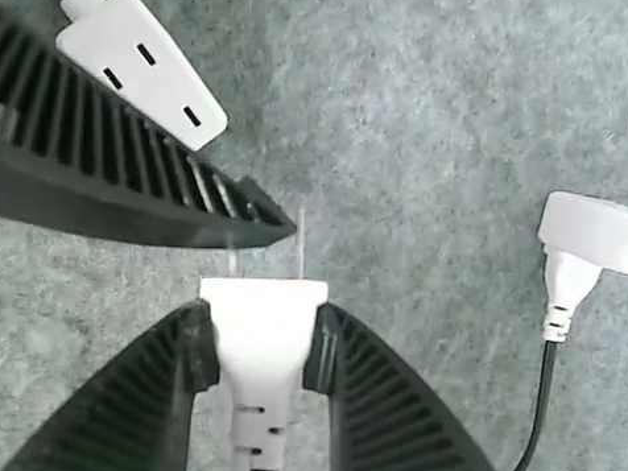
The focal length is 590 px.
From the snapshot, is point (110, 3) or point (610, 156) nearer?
point (110, 3)

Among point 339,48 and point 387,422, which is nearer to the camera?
point 387,422

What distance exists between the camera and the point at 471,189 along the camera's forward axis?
232 mm

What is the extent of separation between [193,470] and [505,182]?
16.5 centimetres

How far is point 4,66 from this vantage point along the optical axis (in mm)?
84

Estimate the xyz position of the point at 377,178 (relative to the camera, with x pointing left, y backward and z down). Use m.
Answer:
(-0.024, -0.220, -0.021)

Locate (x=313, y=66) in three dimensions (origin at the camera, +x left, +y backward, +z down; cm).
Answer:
(0.0, -20.4, -5.8)

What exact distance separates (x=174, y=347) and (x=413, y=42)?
0.484 feet

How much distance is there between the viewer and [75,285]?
0.204m

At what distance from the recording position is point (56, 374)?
209 millimetres

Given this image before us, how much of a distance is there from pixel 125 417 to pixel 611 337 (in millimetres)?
237

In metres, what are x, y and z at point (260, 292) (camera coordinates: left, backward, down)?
(0.011, -0.125, 0.012)

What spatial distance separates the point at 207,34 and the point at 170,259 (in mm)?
78

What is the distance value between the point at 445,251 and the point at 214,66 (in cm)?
11.2

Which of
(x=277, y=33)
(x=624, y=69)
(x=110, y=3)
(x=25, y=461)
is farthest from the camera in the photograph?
(x=624, y=69)

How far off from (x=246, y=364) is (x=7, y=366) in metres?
0.125

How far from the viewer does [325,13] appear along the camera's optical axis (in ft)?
0.659

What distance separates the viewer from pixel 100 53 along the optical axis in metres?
0.171

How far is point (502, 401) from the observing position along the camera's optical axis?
0.259m

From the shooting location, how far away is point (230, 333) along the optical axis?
0.122 meters

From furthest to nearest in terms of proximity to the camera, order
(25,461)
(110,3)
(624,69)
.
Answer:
1. (624,69)
2. (110,3)
3. (25,461)

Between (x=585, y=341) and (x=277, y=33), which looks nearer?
(x=277, y=33)

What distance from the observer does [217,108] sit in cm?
18.3
